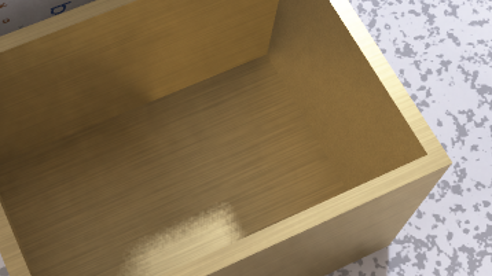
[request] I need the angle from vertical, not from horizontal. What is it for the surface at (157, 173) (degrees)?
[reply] Approx. 90 degrees.
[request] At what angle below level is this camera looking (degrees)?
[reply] Approx. 65 degrees.
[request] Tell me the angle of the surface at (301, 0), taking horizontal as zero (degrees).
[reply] Approx. 90 degrees.
